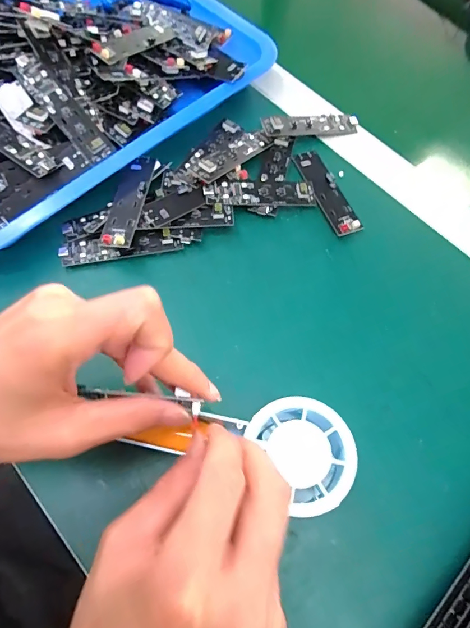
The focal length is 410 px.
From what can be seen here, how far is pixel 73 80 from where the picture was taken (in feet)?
1.058

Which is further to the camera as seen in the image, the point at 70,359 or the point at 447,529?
the point at 447,529

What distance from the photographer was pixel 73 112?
1.024 ft

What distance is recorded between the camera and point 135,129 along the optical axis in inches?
13.30

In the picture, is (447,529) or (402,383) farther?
(402,383)

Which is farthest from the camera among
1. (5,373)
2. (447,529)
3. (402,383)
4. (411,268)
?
(411,268)

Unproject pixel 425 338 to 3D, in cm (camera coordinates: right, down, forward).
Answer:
(14.3, 1.9, 30.5)

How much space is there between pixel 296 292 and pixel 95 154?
187mm

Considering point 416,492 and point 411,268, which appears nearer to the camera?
point 416,492

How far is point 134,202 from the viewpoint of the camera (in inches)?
12.25

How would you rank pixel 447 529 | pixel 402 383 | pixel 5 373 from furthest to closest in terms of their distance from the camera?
pixel 402 383 > pixel 447 529 > pixel 5 373

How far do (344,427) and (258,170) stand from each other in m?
0.224

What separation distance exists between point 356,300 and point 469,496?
147mm

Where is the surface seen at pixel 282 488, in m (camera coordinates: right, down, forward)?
(0.020, 0.072, 0.167)

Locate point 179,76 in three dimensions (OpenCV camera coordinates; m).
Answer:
(-0.049, -0.209, 0.359)

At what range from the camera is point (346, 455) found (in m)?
0.205

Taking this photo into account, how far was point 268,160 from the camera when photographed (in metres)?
0.350

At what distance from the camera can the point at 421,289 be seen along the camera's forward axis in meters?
0.318

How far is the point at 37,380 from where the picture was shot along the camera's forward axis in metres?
0.161

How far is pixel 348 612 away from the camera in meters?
0.231

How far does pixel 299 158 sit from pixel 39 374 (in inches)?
11.40
